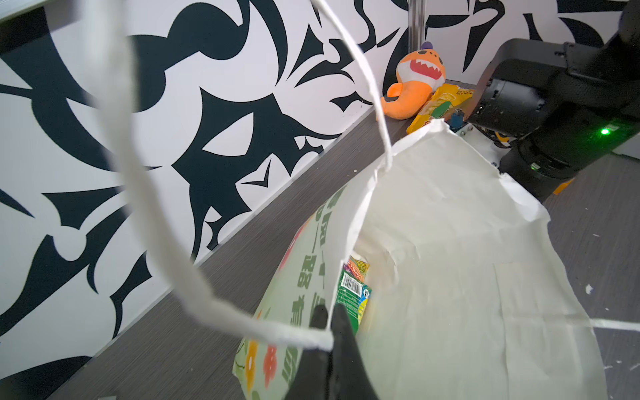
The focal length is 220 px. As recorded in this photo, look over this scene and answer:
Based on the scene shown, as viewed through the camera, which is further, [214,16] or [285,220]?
[285,220]

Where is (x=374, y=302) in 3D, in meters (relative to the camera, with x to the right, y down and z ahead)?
(0.067, 0.148, 0.319)

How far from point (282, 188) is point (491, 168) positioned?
0.454m

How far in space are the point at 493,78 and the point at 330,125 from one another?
437 mm

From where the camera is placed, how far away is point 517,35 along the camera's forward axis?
1.715 feet

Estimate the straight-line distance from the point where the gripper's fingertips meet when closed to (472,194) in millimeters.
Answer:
174

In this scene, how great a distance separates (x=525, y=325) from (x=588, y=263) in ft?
0.607

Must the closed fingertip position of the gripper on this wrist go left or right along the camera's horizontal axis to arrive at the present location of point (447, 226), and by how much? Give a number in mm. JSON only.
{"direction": "right", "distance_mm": 127}

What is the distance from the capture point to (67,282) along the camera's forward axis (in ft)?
1.175

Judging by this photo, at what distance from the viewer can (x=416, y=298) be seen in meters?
0.285

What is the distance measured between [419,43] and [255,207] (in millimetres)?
653

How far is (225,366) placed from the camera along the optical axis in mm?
337

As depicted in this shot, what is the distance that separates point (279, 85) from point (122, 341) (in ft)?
1.774

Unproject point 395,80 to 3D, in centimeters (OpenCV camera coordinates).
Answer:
(21.7, -33.0, 71.4)

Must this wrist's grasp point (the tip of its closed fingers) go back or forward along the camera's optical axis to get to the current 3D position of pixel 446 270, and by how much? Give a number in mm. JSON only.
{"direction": "forward", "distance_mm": 170}

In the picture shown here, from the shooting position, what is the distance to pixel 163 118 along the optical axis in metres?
0.360

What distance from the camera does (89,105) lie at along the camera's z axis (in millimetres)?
301

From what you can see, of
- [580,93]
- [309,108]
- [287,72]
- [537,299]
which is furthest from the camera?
[309,108]

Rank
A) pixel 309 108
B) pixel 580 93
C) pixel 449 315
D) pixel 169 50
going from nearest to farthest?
pixel 580 93 < pixel 449 315 < pixel 169 50 < pixel 309 108

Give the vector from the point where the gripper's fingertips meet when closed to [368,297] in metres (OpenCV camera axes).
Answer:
(0.061, 0.094, 0.234)

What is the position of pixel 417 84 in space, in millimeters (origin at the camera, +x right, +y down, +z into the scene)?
(217, -243, 545)

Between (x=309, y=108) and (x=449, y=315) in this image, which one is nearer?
(x=449, y=315)

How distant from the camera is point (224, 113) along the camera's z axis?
16.46 inches

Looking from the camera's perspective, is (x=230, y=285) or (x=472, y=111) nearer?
(x=472, y=111)

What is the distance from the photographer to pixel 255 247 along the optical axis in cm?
45.7

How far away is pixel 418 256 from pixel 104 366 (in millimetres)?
548

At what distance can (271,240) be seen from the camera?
45.9 cm
